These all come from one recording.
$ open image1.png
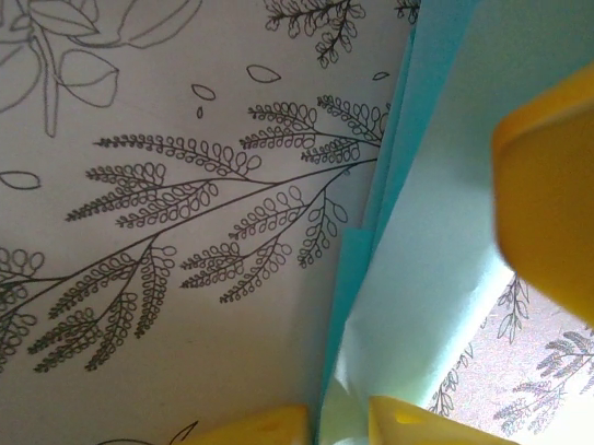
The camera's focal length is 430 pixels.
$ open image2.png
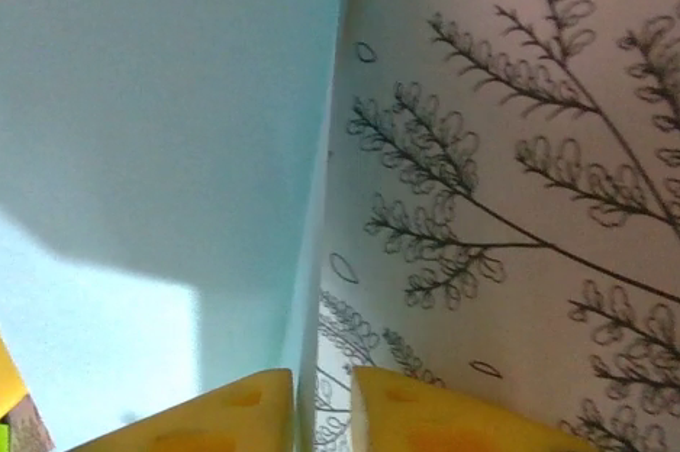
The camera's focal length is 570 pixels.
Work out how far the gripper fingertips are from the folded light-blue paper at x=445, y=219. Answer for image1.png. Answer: around 5cm
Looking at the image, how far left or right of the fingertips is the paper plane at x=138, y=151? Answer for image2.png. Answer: left by 3cm
